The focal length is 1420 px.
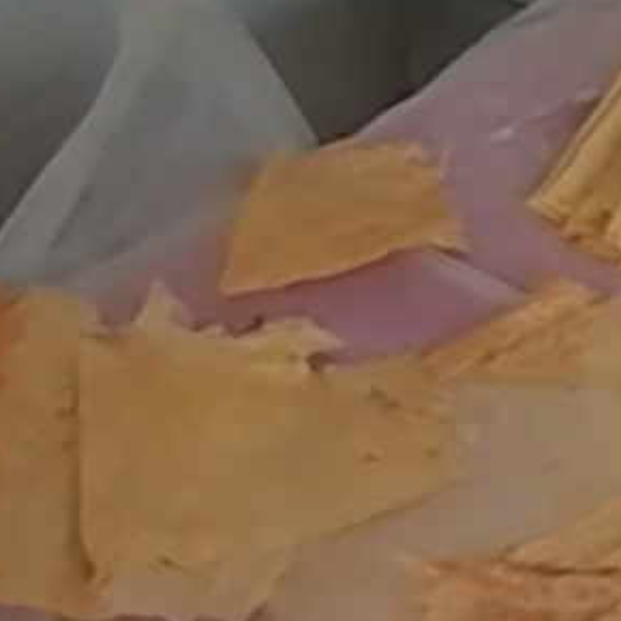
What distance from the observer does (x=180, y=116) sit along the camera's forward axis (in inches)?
35.03

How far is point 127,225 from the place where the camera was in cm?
89.8

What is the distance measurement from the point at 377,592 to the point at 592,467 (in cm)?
12.5

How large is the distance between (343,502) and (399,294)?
0.561 feet

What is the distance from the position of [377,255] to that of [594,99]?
0.20m

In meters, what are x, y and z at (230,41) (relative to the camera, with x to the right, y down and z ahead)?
(-0.049, -0.166, 0.890)

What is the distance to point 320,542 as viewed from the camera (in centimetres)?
70.1

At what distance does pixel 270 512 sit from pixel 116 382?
0.435ft

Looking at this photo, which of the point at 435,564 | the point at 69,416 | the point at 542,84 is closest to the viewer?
the point at 435,564

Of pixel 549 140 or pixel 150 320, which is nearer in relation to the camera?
pixel 150 320

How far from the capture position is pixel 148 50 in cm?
84.2

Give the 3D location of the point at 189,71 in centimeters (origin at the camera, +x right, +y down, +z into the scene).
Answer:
(-7.3, -14.5, 87.7)

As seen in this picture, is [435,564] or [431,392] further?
[431,392]

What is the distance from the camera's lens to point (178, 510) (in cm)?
72.4

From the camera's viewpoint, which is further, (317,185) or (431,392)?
(317,185)

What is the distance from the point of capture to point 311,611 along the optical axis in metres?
0.67

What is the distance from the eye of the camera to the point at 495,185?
0.92 m

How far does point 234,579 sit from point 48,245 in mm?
268

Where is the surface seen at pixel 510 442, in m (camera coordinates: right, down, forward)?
(0.105, 0.069, 0.739)

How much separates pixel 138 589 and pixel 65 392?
0.464 ft

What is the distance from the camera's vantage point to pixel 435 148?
949 mm

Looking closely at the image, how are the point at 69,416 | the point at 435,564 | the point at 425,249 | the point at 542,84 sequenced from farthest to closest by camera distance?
the point at 542,84
the point at 425,249
the point at 69,416
the point at 435,564

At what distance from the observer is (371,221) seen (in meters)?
0.88
